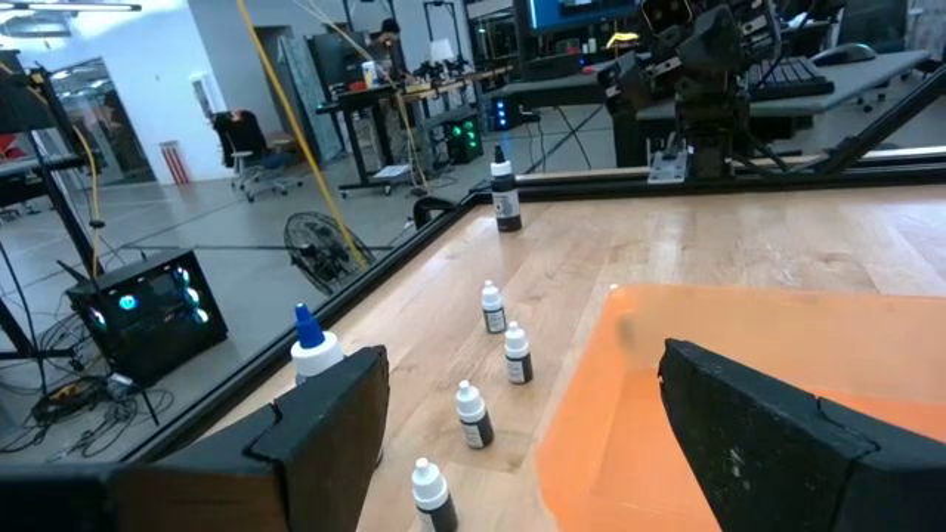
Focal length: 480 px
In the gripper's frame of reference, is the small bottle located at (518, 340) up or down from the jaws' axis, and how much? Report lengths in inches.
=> Move 4.5 in down.
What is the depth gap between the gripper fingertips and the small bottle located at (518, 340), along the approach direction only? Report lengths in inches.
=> It's 8.7 in.
